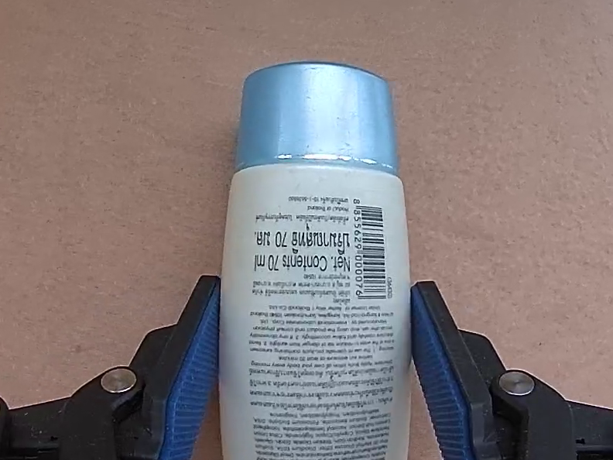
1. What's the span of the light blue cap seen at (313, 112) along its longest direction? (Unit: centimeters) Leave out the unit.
3.9
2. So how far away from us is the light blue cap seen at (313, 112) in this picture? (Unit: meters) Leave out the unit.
0.114
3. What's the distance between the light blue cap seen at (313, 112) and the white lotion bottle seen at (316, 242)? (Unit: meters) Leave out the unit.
0.032
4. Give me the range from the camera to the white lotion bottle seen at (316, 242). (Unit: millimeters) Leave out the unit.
103
